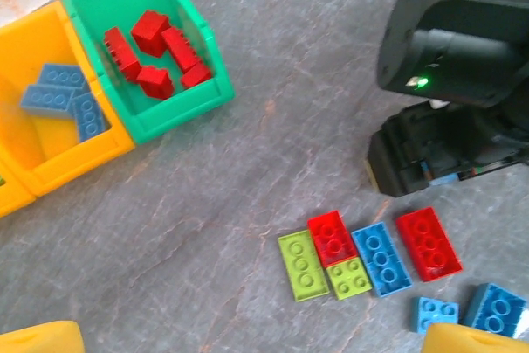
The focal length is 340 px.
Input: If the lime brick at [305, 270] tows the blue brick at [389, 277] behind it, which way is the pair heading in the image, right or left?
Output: left
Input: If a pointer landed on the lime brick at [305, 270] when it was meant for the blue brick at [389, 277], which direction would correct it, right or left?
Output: right
